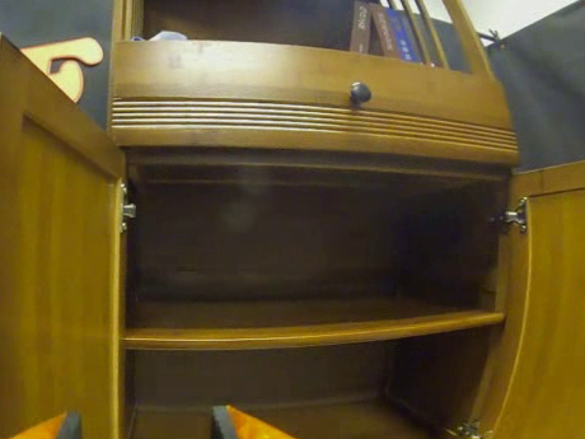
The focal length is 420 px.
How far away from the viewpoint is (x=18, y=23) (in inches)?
32.52

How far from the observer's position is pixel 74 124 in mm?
239

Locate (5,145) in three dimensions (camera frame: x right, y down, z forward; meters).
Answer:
(-0.125, -0.040, 0.146)

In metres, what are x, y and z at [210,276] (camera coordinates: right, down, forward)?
(-0.144, 0.116, 0.710)

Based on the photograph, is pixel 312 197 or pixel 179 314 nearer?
pixel 179 314

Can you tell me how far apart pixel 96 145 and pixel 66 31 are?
2.872 ft

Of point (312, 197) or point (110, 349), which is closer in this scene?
point (110, 349)

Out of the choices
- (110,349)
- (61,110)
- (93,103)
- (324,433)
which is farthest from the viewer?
(93,103)

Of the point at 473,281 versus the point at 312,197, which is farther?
the point at 312,197

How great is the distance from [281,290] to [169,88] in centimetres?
48.4

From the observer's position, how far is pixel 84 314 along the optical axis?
0.891 feet

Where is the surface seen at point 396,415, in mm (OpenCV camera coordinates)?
(249, 430, 731)

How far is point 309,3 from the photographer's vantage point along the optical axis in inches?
34.64

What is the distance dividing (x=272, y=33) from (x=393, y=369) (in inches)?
34.79

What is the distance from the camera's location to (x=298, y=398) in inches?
30.91

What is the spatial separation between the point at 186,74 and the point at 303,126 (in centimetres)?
14.4

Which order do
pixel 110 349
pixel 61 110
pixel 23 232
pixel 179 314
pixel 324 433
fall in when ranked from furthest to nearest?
pixel 324 433 → pixel 179 314 → pixel 110 349 → pixel 61 110 → pixel 23 232

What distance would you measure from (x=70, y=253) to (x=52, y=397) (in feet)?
0.370

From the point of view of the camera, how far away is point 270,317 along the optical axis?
0.544 meters

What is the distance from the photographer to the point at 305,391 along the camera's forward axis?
0.790 metres

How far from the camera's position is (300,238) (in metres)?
0.775

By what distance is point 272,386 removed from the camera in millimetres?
765

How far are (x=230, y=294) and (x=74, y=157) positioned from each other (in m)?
0.520
